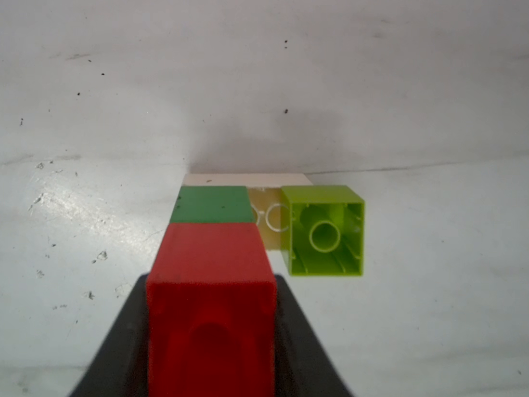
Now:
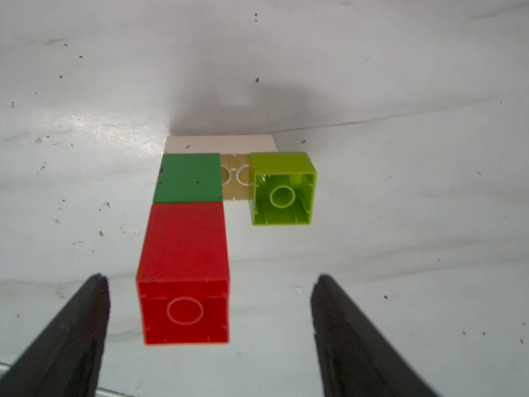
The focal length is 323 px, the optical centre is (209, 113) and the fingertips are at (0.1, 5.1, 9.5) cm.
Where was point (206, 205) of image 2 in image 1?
[234, 226]
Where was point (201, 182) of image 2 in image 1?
[227, 207]
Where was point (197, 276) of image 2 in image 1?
[230, 277]
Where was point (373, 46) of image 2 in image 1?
[409, 82]
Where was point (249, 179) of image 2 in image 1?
[282, 222]
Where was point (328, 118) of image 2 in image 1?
[365, 161]
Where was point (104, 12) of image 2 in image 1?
[131, 31]
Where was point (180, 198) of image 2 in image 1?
[203, 219]
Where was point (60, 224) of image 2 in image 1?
[43, 279]
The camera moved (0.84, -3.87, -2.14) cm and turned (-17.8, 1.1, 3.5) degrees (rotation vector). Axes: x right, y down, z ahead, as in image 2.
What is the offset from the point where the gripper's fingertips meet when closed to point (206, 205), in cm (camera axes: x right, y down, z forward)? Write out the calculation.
Same point in image 1: (234, 226)
Lens distortion: small
With the camera's turn undone = (234, 226) rotated by (17.8, -1.1, -3.5) degrees = (230, 120)
Shift in y = 120 - 205 = -85 px
Pixels from centre = 120 - 113 = 7 px
Depth = (focal length · move down - pixels from centre · move ahead) / shift = (323 · (-3.87) - 7 · (-2.14)) / (-85) = (-1250.01 - (-14.98)) / (-85) = -1235.03 / (-85) = 14.5 cm
Right of the camera ≈ -0.1 cm
Down from the camera ≈ 3.9 cm
Offset = (right, down, depth) - fingertips = (-0.1, 3.9, 14.5) - (0.1, 5.1, 9.5) = (-0.2, -1.2, 5.0) cm
If I closed now, would that point be between the fingertips? no
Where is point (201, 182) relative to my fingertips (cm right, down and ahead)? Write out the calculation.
Same point in image 1: (227, 207)
Lens distortion: small
With the camera's turn undone = (227, 207) rotated by (17.8, -1.1, -3.5) degrees = (223, 103)
Shift in y = 103 - 182 = -79 px
Pixels from centre = 103 - 113 = -10 px
Depth = (focal length · move down - pixels from centre · move ahead) / shift = (323 · (-3.87) - (-10) · (-2.14)) / (-79) = (-1250.01 - 21.4) / (-79) = -1271.41 / (-79) = 16.1 cm
Right of the camera ≈ -0.4 cm
Down from the camera ≈ 3.2 cm
Offset = (right, down, depth) - fingertips = (-0.4, 3.2, 16.1) - (0.1, 5.1, 9.5) = (-0.5, -1.9, 6.6) cm
If I closed now, would that point be between the fingertips? no
